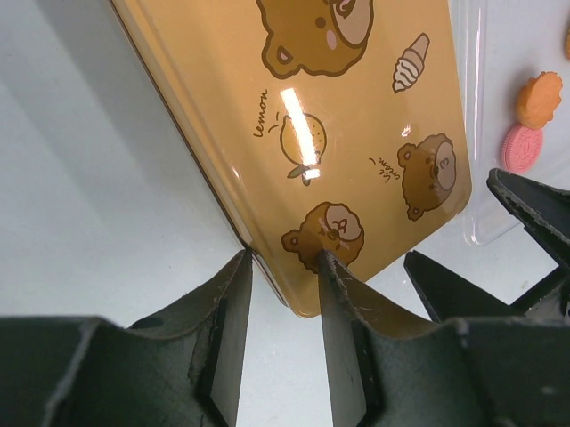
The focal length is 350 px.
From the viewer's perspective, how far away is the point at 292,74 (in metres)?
0.125

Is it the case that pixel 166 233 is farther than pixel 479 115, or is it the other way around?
pixel 479 115

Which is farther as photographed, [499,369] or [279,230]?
[279,230]

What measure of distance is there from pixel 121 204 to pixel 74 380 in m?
0.150

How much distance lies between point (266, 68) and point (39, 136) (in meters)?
0.100

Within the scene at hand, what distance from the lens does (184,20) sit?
10.5 centimetres

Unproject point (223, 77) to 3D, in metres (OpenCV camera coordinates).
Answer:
(-0.021, -0.046, 0.116)

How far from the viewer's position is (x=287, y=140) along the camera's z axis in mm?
133

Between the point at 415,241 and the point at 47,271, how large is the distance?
0.183 metres

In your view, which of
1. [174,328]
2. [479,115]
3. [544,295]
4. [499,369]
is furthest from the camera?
[544,295]

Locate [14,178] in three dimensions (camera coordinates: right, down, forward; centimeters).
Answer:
(-11.5, -1.6, 14.5)

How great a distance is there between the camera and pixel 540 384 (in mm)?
30

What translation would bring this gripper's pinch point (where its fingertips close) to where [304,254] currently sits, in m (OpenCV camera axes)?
(0.009, -0.001, 0.005)

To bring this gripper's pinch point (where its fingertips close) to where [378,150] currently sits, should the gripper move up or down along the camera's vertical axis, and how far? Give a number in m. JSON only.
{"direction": "up", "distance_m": 0.047}

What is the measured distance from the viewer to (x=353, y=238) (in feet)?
0.538

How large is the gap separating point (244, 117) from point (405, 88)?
0.241ft

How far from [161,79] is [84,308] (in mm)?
130

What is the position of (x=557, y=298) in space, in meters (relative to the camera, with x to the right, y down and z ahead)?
(0.354, 0.108, 0.452)

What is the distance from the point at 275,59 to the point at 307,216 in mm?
63

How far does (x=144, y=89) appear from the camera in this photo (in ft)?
0.508

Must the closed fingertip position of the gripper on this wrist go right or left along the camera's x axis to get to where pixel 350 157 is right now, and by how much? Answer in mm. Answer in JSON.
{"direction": "right", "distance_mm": 28}

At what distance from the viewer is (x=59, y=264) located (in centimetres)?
16.5

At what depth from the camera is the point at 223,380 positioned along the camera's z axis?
0.283 ft

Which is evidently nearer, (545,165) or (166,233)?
(166,233)

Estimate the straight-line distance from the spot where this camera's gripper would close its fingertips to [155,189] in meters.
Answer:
0.075

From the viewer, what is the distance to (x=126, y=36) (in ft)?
0.474

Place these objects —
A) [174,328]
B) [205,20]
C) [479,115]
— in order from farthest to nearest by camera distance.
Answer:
[479,115] > [205,20] > [174,328]
